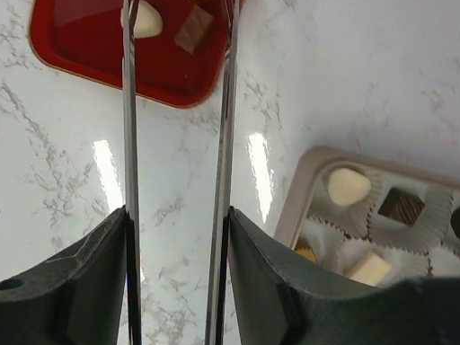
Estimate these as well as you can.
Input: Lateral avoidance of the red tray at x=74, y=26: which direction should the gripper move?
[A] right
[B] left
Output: A
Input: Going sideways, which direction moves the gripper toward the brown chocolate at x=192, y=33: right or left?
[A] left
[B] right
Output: B
